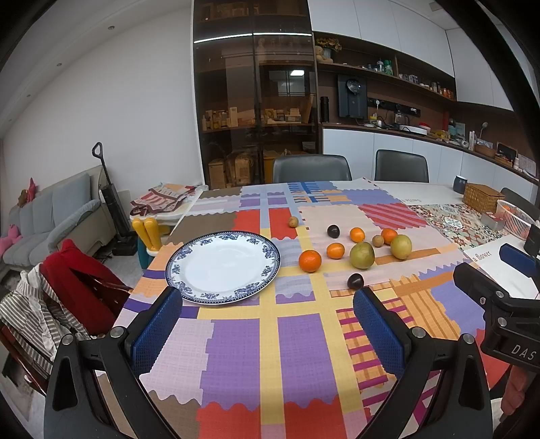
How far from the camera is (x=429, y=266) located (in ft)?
1.070

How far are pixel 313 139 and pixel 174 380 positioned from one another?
1.529m

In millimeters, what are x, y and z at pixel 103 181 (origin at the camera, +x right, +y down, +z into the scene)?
(-1596, -468, 1512)

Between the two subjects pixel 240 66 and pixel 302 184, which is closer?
pixel 302 184

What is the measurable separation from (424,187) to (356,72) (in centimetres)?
115.8

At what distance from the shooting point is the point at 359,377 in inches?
7.06

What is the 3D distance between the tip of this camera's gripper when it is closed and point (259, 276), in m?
0.214

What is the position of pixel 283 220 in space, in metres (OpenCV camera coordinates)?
(0.041, -0.024, 0.542)

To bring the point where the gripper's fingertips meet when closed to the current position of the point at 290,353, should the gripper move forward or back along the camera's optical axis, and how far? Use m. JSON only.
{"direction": "forward", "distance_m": 0.092}

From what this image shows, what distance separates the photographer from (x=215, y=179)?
4.908 ft

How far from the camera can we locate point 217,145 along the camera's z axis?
1.403 metres

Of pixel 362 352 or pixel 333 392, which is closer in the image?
pixel 333 392

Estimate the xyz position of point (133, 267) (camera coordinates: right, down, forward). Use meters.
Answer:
(-1.184, 0.338, 1.535)

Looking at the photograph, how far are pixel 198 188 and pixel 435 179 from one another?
1988 millimetres

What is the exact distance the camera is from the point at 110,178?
160.6 centimetres

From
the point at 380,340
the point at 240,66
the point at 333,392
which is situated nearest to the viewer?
the point at 380,340

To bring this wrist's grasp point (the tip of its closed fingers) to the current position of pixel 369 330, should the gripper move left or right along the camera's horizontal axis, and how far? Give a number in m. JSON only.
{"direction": "right", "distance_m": 0.050}

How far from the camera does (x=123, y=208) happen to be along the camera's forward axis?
5.830 feet

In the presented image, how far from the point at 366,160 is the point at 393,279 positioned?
123.2 centimetres

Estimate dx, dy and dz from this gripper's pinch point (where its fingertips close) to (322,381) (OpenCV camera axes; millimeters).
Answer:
(63, 137, 53)

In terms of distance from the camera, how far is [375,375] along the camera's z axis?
0.176 m

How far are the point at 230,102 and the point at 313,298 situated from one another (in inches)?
56.28

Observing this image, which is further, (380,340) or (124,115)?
(124,115)

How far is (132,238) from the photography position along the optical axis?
177.6 cm

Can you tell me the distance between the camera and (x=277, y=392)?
17.7 cm

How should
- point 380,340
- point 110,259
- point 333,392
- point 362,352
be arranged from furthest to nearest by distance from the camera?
point 110,259 → point 362,352 → point 333,392 → point 380,340

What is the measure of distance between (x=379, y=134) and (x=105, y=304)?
67.27 inches
